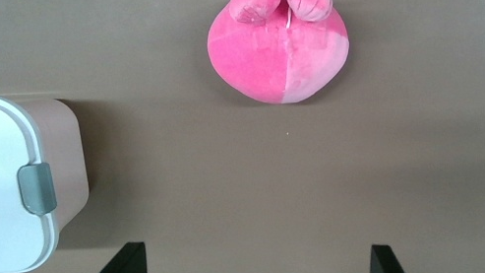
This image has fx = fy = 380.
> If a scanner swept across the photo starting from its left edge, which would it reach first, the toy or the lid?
The lid.
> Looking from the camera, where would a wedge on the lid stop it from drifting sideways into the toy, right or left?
Right.
